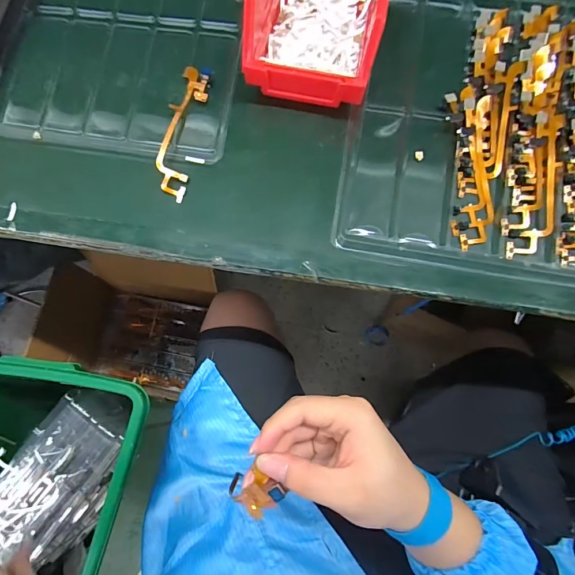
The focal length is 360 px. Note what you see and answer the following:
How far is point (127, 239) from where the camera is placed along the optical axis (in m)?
0.303

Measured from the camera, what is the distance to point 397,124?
341mm

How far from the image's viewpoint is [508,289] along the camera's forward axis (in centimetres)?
31.2

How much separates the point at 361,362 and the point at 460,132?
74.4 centimetres

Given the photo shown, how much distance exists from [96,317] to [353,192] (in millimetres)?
724

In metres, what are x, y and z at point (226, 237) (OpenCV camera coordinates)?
(-0.054, -0.041, 0.306)

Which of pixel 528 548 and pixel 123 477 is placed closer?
pixel 528 548

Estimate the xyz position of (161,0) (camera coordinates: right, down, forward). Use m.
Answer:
(-0.128, -0.282, 0.371)

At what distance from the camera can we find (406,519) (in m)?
0.228

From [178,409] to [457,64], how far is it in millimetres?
497

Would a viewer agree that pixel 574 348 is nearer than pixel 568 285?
No

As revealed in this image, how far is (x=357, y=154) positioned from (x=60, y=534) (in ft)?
2.005

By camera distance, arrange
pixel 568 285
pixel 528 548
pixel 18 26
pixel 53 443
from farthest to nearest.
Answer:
pixel 53 443, pixel 18 26, pixel 568 285, pixel 528 548

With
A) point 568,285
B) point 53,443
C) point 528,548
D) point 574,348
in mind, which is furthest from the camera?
point 574,348

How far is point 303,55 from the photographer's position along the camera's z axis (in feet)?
1.150

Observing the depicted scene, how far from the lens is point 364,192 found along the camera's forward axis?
1.074ft

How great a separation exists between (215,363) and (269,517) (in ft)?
0.641

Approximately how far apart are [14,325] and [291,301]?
32.71 inches

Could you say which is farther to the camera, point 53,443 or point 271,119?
point 53,443

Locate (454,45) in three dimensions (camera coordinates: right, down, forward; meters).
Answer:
(0.154, -0.224, 0.374)

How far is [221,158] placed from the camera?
0.331 m

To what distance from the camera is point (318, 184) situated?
1.069 feet

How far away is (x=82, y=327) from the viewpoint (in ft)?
2.544
